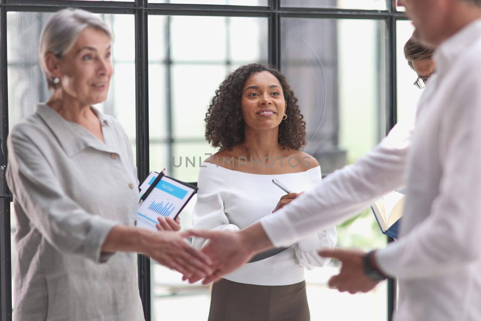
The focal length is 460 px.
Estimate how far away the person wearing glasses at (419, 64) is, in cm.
241.4
